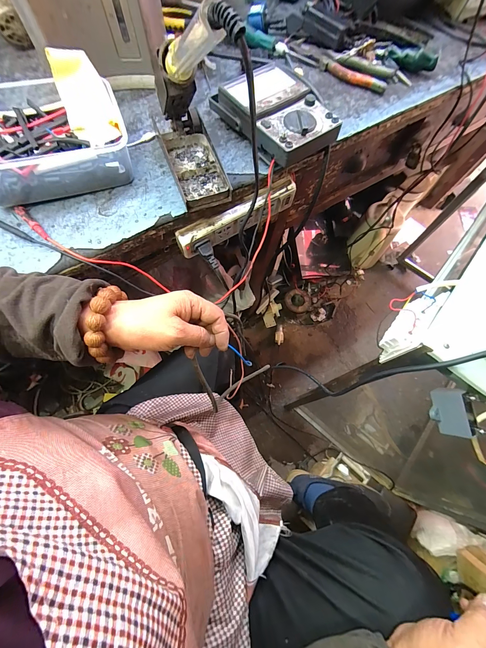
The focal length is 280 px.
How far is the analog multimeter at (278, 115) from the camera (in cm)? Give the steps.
Edge pixels: (236, 78), (322, 150)
Actual size ≈ 17.1 cm
Size in pixels = √((322 − 236)² + (150 − 78)²) = 112 px
Depth = focal length × actual size ÷ size in pixels = 280 × 17.1 ÷ 112 = 42.8 cm
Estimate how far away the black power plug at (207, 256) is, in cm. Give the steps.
Edge pixels: (201, 241), (215, 270)
Actual size ≈ 5.1 cm
Size in pixels = √((215 − 201)² + (270 − 241)²) = 32 px
Depth = focal length × actual size ÷ size in pixels = 280 × 5.1 ÷ 32 = 44.6 cm
